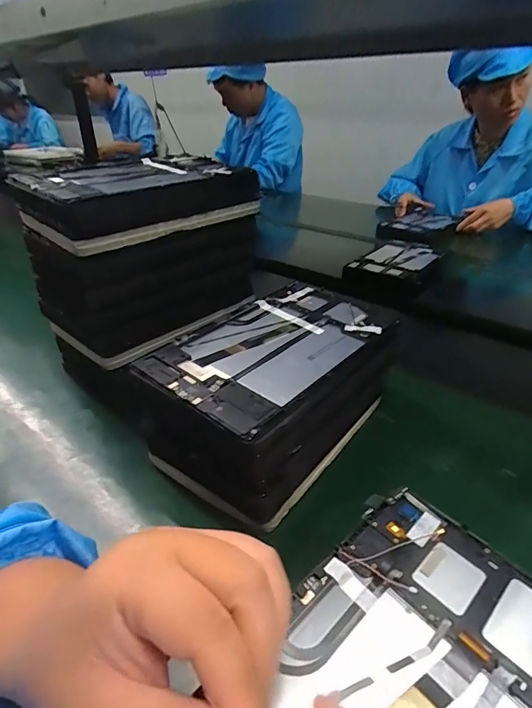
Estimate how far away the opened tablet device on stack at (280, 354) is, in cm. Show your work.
Opposite edges: (160, 419), (380, 310)
Real size ≈ 24.2 cm
Size in the image = √((380 - 160)² + (419 - 310)²) = 246 px
Focal length ≈ 410 px
Distance = focal length × real size / size in the image = 410 × 24.2 / 246 = 40.3 cm
